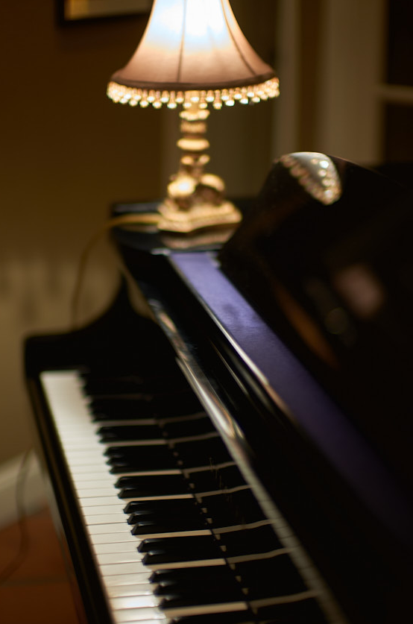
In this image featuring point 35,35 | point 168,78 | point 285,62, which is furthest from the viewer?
point 285,62

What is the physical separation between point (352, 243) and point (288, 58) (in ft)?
5.69

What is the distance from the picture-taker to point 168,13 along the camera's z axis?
1.39m

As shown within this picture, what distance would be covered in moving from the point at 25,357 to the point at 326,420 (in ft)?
3.10

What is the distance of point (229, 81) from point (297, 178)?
0.27m

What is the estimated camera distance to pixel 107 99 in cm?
218

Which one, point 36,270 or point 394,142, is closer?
point 36,270

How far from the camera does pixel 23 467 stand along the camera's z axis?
2.13 metres

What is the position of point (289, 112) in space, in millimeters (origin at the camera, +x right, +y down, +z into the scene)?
(311, -746, 2622)

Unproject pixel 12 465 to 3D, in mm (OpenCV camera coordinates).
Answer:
(-634, 502, 2267)

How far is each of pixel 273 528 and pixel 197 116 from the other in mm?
930

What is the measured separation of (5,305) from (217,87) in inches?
41.8

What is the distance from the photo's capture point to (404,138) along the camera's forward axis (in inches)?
110

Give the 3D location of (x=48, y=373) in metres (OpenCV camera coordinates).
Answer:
(-0.37, 0.15, 1.65)

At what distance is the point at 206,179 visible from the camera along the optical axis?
5.11ft

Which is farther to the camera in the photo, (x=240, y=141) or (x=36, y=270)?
(x=240, y=141)

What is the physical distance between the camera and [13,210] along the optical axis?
206 cm

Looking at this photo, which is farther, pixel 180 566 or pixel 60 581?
pixel 60 581

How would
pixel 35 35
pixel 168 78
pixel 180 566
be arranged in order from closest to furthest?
1. pixel 180 566
2. pixel 168 78
3. pixel 35 35

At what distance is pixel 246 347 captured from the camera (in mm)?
1066

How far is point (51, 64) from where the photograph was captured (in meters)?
2.02

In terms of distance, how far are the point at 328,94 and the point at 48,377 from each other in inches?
65.8

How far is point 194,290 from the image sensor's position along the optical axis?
1.27 m
